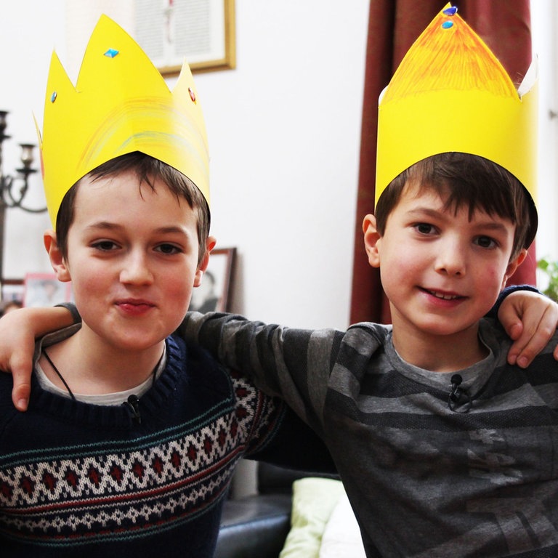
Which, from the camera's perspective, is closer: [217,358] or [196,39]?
[217,358]

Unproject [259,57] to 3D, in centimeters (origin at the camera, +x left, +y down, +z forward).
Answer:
(7, -78, 250)

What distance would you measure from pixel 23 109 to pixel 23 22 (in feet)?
1.16

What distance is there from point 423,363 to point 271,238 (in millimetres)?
1473

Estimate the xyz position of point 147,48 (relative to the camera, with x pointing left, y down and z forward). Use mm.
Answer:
(491, -863, 2637)

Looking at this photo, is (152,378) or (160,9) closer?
(152,378)

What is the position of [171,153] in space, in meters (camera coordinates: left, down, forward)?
(0.16, -0.18, 1.03)

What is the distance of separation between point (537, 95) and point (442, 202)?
0.94 ft

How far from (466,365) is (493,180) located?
28 cm

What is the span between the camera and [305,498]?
2.03m

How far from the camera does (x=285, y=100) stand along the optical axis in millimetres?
2471

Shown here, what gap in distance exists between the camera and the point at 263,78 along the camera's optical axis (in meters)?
2.50

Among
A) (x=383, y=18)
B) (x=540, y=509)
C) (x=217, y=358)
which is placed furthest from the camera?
(x=383, y=18)

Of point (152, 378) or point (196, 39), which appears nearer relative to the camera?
point (152, 378)

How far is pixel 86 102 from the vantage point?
1031 millimetres

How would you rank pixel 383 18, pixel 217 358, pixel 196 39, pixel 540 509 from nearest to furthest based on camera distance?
1. pixel 540 509
2. pixel 217 358
3. pixel 383 18
4. pixel 196 39

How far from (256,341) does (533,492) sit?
1.51 feet

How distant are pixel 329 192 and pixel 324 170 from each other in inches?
3.1

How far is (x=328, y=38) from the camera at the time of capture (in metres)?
2.40

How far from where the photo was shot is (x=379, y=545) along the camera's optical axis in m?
1.02

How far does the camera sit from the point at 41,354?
1064 millimetres

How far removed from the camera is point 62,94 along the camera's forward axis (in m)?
1.06

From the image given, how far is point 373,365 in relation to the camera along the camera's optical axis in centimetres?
108
